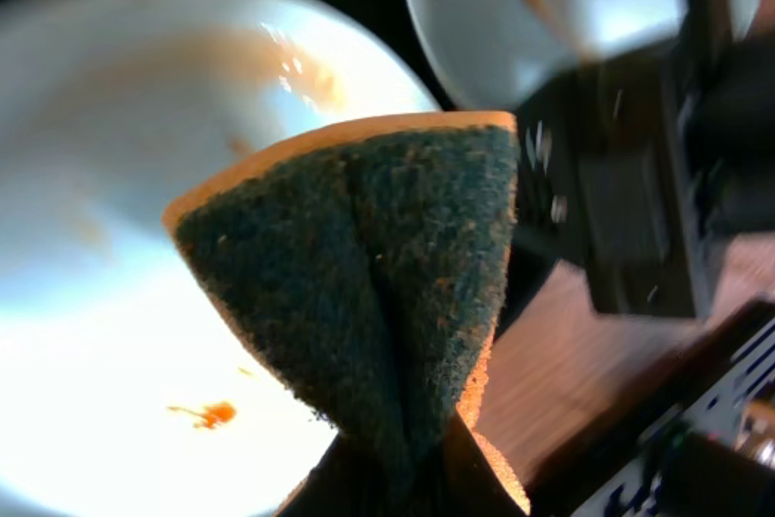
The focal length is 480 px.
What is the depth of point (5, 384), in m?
0.140
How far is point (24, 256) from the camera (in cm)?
13.6
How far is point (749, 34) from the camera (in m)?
0.118
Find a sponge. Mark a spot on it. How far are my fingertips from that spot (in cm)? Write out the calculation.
Where the fingertips would meet: at (396, 421), depth ≈ 9.5 cm
Sponge: at (343, 235), depth ≈ 7.1 cm
Ahead = object depth - fingertip depth = 7.1 - 9.5 = -2.4 cm
Right of the fingertips ≈ -0.7 cm
Down from the fingertips ≈ -3.6 cm
Straight-line distance = √(ahead² + right² + down²) = √((-2.4)² + (-0.7)² + (-3.6)²) = 4.4 cm
